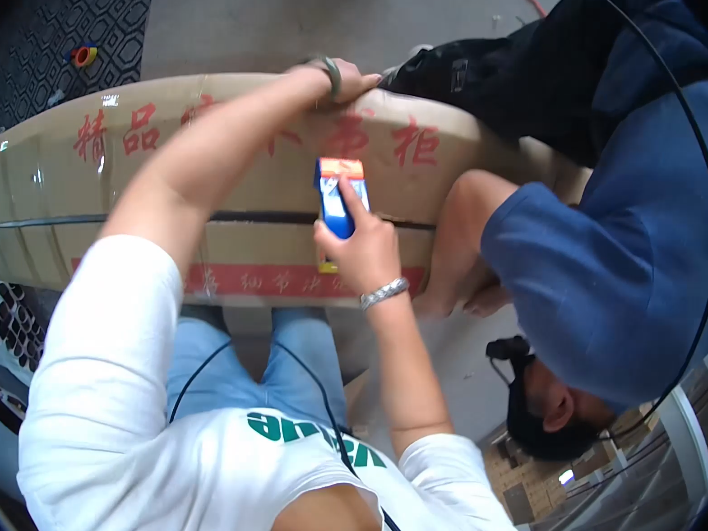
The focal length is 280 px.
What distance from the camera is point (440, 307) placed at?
0.528 meters

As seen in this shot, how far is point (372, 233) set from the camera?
30.2 centimetres

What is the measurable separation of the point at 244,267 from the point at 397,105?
0.352 metres

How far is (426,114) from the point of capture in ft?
1.166

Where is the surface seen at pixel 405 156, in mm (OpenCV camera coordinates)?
(76, -161, 387)

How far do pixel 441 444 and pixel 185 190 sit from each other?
0.352 meters

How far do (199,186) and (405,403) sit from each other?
318 millimetres

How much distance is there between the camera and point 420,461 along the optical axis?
9.40 inches

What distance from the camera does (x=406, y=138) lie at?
1.211 ft

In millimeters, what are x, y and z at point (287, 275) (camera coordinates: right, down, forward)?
(-112, 16, 463)

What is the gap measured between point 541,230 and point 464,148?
0.753 feet

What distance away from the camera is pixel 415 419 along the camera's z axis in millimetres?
302

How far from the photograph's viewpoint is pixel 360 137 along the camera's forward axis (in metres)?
0.363

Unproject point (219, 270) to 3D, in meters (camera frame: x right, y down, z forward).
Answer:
(-0.227, 0.008, 0.431)

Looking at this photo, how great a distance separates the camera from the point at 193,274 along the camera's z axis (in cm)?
42.8

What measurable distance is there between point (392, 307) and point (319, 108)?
10.35 inches

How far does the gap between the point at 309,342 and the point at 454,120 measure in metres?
0.479

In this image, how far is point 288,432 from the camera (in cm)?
22.9
